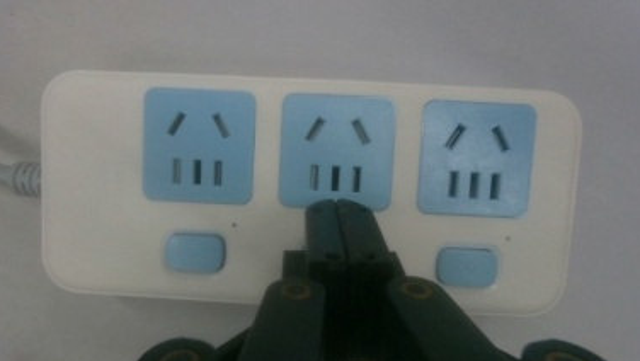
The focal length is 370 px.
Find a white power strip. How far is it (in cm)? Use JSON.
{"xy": [191, 159], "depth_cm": 11.2}
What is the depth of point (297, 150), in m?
0.11
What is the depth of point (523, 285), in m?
0.11
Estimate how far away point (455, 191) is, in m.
0.11
